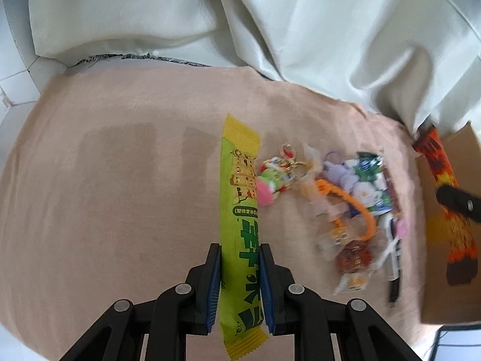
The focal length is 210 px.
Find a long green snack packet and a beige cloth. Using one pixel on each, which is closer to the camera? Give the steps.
Long green snack packet: pixel (240, 305), depth ≈ 10.0 cm
Beige cloth: pixel (106, 208), depth ≈ 16.6 cm
Comparison: 10.0 < 16.6
Answer: long green snack packet
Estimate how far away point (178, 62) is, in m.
0.26
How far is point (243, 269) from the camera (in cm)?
10.6
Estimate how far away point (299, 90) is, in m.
0.27
